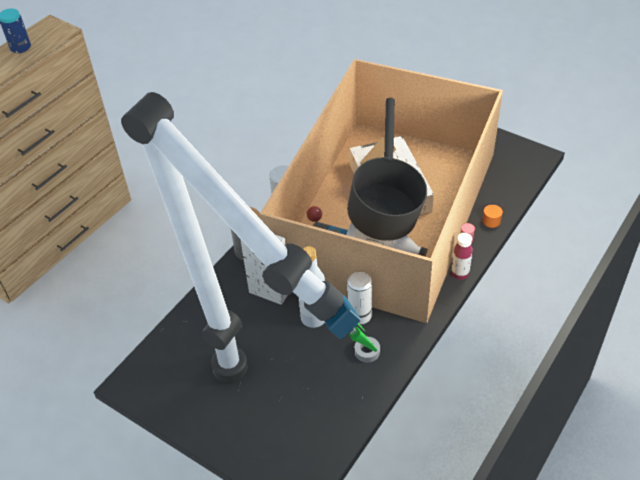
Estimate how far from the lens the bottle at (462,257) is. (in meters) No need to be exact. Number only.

2.0

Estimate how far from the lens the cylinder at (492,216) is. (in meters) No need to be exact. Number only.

2.1

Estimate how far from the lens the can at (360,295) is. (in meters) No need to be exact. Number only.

1.9

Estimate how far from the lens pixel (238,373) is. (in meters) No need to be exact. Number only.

1.9

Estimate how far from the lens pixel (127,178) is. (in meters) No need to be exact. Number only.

3.7

